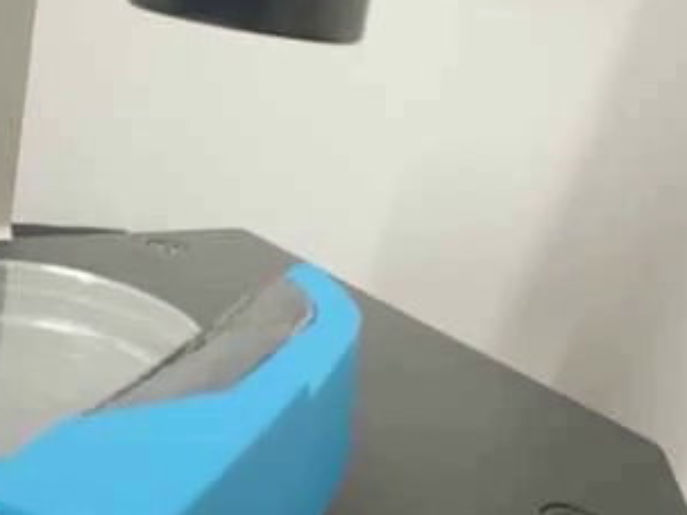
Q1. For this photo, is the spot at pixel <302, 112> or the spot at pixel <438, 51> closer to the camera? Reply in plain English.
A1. It's the spot at pixel <438, 51>.

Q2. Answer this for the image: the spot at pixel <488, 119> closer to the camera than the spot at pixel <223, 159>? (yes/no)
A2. Yes

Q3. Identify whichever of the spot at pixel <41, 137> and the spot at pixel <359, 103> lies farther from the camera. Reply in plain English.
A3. The farther one is the spot at pixel <41, 137>.

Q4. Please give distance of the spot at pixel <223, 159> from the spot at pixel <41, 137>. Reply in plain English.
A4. They're about 18.6 centimetres apart.

